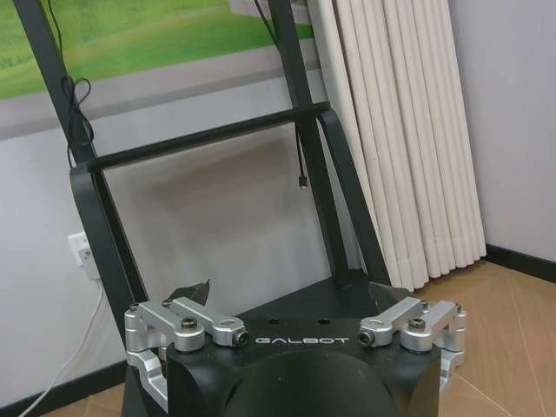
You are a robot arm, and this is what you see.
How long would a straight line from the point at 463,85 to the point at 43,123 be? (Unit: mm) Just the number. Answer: 1097
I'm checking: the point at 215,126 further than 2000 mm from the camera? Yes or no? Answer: no
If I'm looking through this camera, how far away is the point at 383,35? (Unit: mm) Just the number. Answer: 846
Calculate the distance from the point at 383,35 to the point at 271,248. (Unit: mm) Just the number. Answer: 640
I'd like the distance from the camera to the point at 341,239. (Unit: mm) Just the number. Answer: 928
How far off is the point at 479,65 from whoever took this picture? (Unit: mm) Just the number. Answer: 891
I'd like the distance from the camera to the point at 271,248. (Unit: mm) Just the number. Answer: 999
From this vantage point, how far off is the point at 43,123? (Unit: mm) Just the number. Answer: 787
